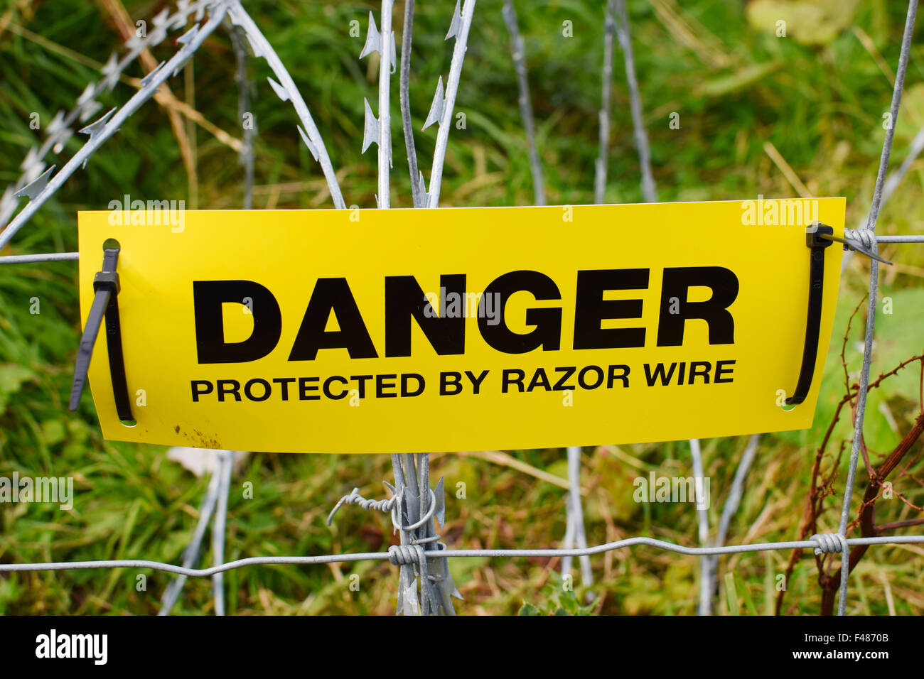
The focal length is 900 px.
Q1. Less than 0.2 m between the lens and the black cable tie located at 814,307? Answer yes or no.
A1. no

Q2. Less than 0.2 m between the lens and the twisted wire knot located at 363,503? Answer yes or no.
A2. no

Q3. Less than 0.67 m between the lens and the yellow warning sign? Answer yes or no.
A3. yes

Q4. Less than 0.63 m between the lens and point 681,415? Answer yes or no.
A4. yes

